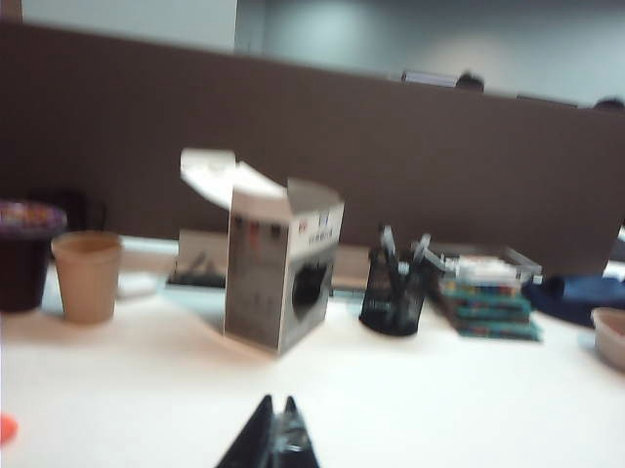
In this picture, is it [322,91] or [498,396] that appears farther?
[322,91]

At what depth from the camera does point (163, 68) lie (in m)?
0.659

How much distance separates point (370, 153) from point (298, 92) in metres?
0.150

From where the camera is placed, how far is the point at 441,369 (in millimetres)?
526

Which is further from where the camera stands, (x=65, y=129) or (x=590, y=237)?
(x=590, y=237)

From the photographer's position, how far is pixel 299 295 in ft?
1.668

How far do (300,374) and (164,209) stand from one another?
0.396 metres

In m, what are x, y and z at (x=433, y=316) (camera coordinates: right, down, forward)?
(0.167, 0.121, 0.660)

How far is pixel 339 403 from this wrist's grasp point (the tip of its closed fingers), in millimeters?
370

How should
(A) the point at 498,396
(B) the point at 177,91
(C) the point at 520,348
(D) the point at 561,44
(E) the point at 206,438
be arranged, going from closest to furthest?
1. (E) the point at 206,438
2. (A) the point at 498,396
3. (C) the point at 520,348
4. (B) the point at 177,91
5. (D) the point at 561,44

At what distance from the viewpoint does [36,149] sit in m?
0.683

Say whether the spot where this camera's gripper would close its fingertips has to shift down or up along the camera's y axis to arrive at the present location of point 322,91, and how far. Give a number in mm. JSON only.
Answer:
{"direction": "up", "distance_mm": 261}

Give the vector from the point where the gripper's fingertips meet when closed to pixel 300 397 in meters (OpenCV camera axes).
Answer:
(-0.011, 0.123, 0.346)

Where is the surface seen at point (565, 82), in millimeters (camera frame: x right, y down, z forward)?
(1955, -1222, 3555)

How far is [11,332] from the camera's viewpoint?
0.481m

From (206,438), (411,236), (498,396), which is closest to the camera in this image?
(206,438)

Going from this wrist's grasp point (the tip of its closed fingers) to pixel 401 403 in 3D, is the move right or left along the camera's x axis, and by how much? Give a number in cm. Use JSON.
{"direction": "right", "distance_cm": 9.2}

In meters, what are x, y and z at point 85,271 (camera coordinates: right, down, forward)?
(-0.256, 0.040, 0.484)

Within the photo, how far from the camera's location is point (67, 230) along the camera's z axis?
68.1 centimetres

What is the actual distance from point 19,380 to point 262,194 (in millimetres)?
285

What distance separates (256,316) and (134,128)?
38.1 centimetres

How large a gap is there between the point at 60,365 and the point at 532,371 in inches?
20.91

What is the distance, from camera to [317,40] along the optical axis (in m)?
3.502

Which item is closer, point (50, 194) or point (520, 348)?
point (520, 348)

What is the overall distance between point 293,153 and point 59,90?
35.7 centimetres

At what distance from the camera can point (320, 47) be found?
351.5 cm

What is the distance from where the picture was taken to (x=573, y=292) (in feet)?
2.335
